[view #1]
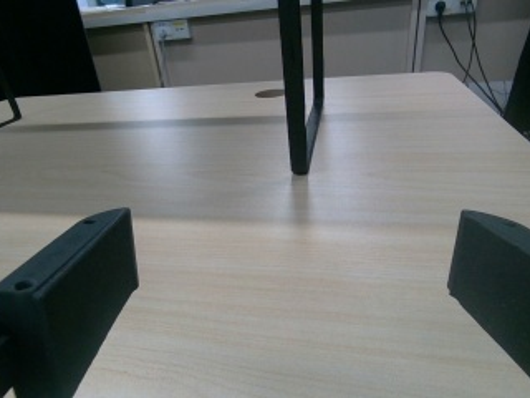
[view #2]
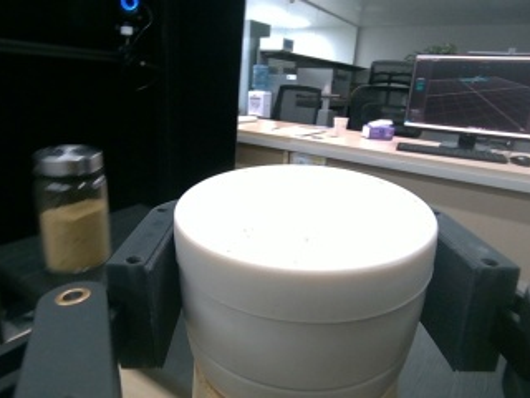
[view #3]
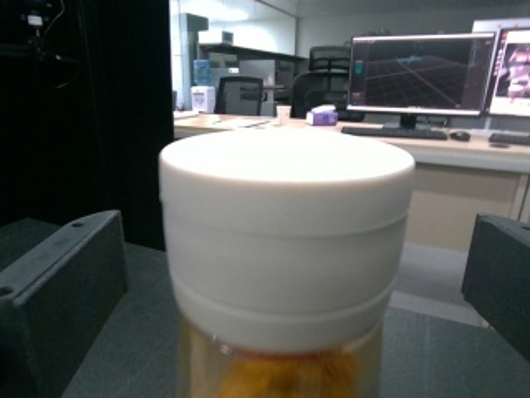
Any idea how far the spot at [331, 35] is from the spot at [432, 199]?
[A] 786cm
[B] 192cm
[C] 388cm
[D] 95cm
C
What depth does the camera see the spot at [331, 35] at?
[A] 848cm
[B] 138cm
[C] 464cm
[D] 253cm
C
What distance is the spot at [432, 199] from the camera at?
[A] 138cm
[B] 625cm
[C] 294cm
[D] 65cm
A
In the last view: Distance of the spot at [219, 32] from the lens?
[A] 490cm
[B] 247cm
A
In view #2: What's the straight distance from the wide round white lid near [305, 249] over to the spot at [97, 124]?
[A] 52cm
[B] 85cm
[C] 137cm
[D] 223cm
C
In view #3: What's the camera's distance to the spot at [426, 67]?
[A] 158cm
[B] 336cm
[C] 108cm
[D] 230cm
A
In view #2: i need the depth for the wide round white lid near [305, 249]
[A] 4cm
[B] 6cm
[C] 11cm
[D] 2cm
B
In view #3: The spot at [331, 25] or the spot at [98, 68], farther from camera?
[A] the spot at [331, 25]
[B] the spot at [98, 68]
A
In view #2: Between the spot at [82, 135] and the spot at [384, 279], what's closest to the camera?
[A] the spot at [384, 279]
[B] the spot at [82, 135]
A
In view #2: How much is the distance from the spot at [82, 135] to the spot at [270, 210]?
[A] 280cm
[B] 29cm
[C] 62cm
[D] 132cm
D
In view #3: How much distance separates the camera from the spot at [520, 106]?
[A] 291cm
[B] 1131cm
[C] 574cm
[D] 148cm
D
